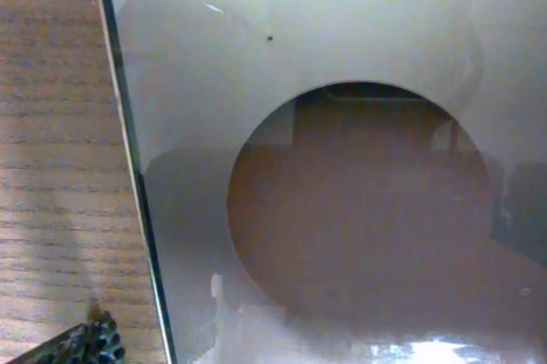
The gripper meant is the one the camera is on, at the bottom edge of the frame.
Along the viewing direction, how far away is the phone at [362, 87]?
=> 2.8 inches
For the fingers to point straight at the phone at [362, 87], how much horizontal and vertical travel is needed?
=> Right: 0.2 inches, up: 2.2 inches
